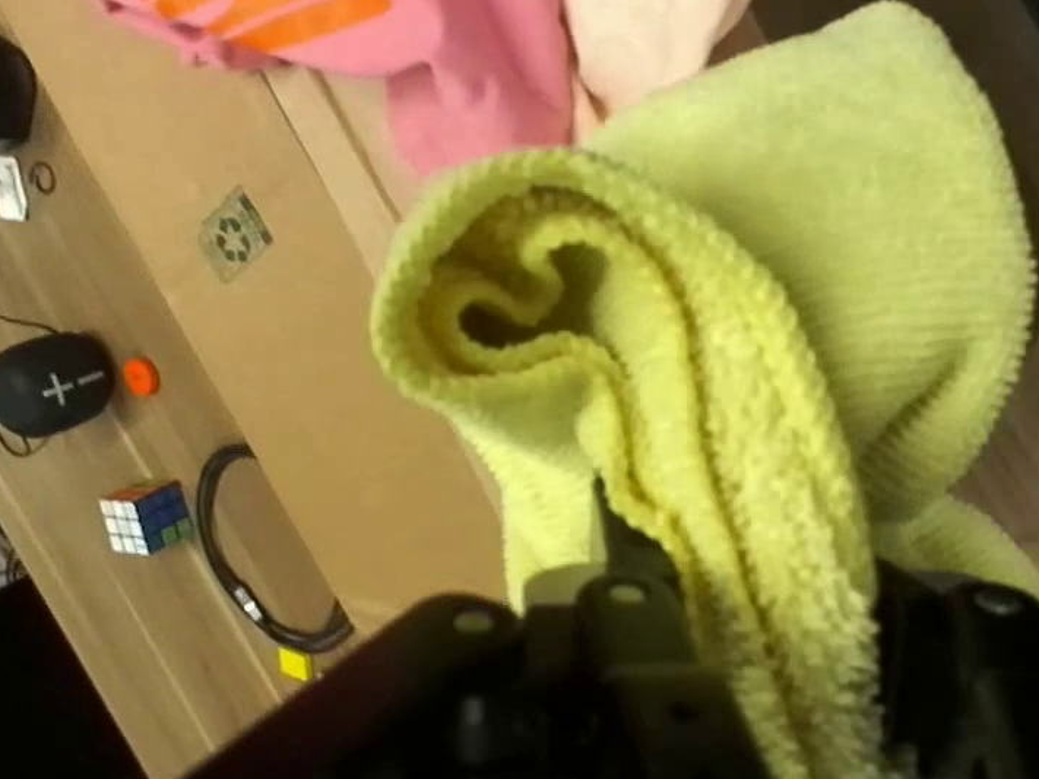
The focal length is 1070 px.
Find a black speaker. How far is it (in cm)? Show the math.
Pixel: (48, 385)
Endpoints: (23, 340), (62, 433)
Apparent size = √((62 − 23)² + (433 − 340)²) = 101 px
Actual size ≈ 9.8 cm
Depth = focal length × actual size ÷ apparent size = 1070 × 9.8 ÷ 101 = 103.8 cm
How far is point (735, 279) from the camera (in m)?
0.143
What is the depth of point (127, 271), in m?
1.038
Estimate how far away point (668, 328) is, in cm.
14.7
